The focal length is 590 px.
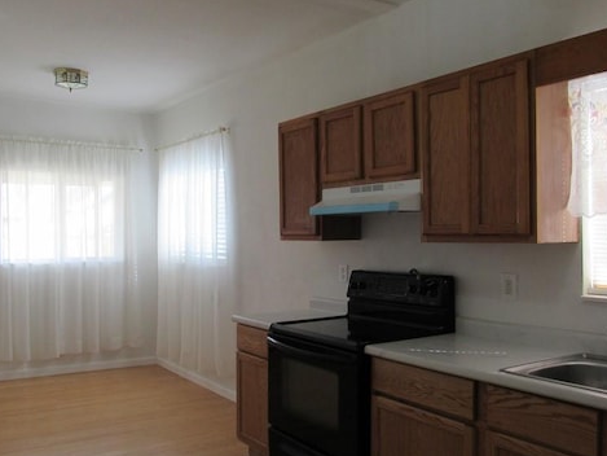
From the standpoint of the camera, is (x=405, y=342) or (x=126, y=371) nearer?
(x=405, y=342)

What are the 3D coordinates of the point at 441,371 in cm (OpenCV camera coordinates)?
(53, 55, 229)

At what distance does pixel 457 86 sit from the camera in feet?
8.70

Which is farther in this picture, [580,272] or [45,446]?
[45,446]

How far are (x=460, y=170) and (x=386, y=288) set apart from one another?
2.92 ft

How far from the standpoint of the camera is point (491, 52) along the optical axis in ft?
9.48

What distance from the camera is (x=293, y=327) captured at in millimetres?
3087

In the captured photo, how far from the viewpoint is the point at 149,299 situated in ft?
20.4

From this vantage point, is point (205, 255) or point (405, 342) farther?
point (205, 255)

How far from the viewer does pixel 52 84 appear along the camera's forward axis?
16.6ft

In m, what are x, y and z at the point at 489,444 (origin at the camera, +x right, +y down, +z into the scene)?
(0.66, 0.77, 2.13)

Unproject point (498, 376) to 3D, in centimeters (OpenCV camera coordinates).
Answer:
(67, 51, 208)

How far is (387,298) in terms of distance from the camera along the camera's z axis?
128 inches

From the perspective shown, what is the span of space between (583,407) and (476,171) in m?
1.07

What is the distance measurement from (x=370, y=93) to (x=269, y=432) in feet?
6.70

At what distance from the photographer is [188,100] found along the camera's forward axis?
18.4 ft

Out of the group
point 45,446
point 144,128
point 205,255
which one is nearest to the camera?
point 45,446

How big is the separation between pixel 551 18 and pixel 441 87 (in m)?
0.52

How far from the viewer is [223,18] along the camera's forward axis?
11.6 feet

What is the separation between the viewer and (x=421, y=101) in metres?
2.82

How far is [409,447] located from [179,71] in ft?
11.3

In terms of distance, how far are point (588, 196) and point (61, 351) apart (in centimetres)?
494

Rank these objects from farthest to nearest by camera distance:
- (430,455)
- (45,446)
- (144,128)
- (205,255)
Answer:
1. (144,128)
2. (205,255)
3. (45,446)
4. (430,455)
